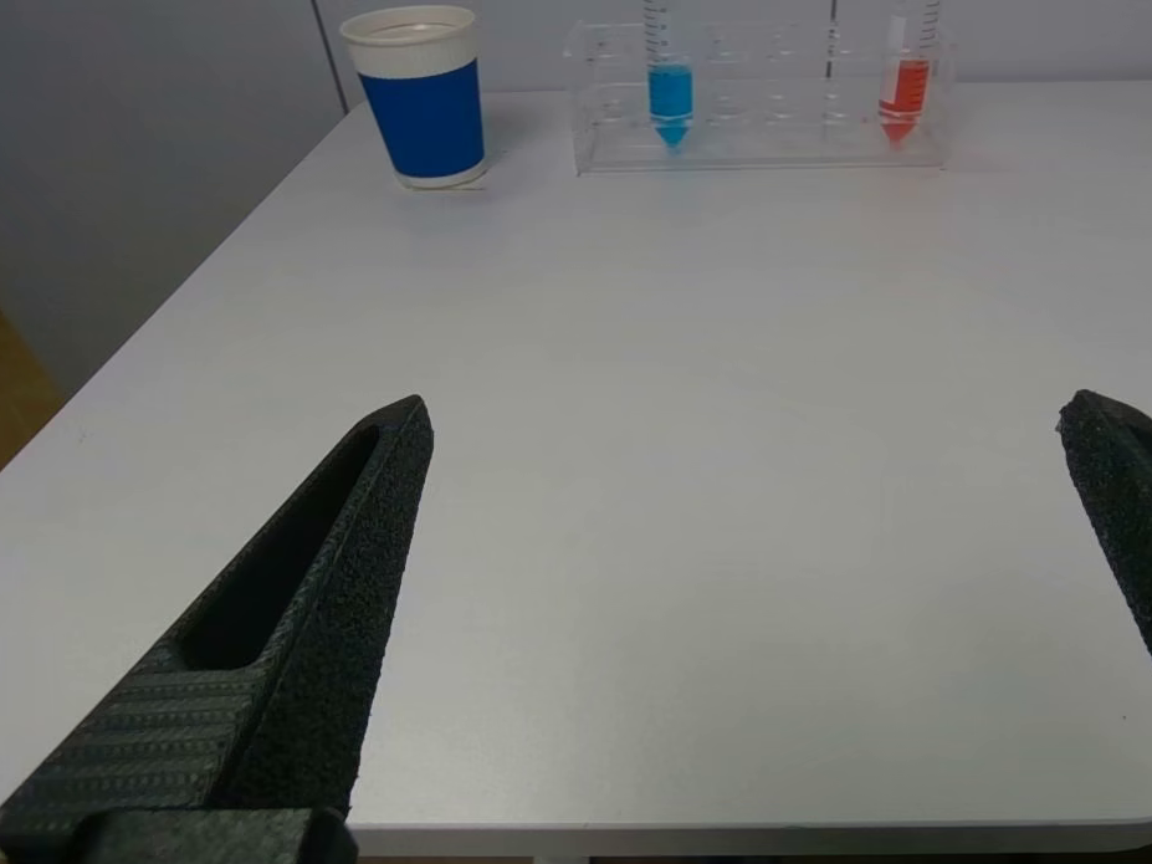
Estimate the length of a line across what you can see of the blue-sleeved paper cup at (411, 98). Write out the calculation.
Physical size ≈ 6.3 cm
Edges: (369, 102), (478, 92)
Size in the image = √((478 - 369)² + (102 - 92)²) = 109 px
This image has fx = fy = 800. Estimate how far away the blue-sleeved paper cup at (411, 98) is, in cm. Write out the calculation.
Distance = focal length · physical size / size in the image = 800 · 6.3 / 109 = 46.2 cm
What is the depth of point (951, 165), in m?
0.519
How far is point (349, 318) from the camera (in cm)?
39.6
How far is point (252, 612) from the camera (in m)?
0.082
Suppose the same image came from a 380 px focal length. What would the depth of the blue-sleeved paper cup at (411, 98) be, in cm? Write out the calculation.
Distance = focal length · physical size / size in the image = 380 · 6.3 / 109 = 22.0 cm
